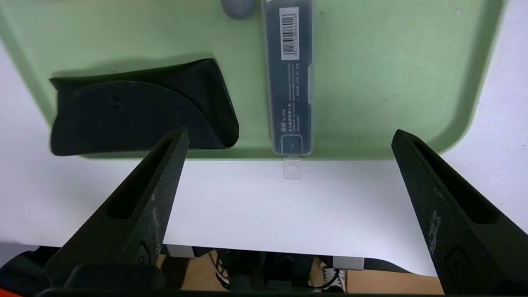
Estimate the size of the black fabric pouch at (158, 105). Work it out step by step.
Real size ~ 15.6 cm
Endpoints: (57, 110), (231, 103)
Size in the image = sqrt((231 - 57)**2 + (110 - 103)**2) = 174 px
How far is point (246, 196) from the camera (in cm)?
28.9
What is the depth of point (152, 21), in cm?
21.7
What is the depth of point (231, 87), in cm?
23.0
